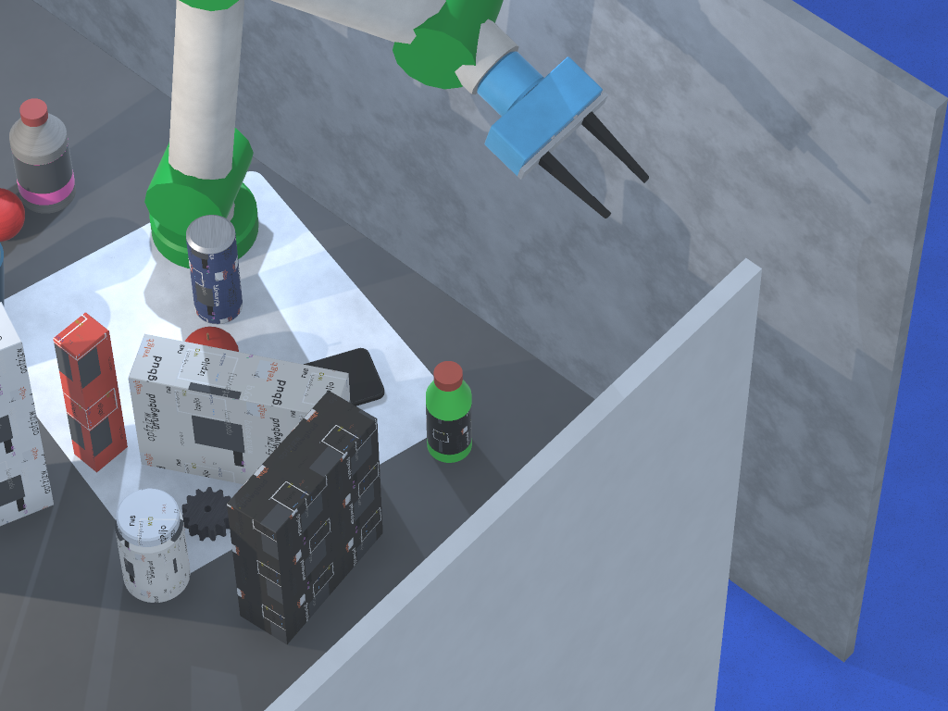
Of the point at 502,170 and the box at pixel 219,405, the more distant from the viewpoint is the point at 502,170.
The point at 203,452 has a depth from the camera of 11.3 feet.
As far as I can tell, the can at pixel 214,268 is 11.5 feet from the camera.
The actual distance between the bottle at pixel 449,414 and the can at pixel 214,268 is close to 1.0 feet.
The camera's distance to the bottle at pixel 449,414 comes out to 11.2 feet.
